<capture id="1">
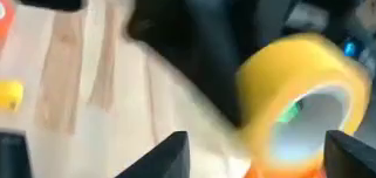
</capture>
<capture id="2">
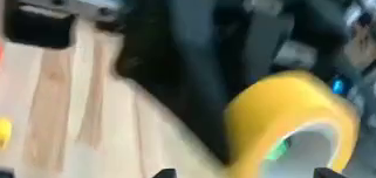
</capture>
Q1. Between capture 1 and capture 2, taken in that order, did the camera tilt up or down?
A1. up

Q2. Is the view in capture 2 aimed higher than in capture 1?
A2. yes

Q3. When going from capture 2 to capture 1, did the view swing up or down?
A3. down

